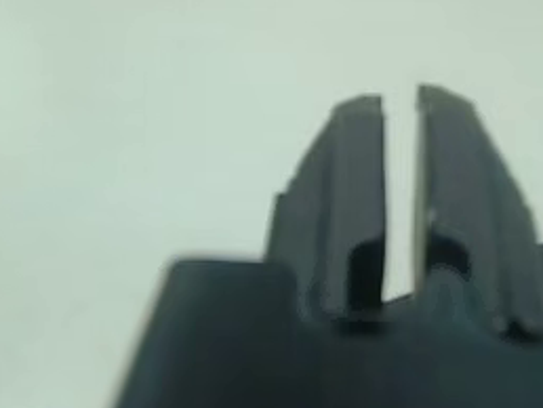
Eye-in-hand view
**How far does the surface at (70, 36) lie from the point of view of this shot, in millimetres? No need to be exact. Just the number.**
461

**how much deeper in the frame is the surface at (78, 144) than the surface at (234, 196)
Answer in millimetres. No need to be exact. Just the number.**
47

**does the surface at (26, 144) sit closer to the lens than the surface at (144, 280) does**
nope

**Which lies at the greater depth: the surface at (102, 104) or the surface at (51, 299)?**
surface at (102, 104)

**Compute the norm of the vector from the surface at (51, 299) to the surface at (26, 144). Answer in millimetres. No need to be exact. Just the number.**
124

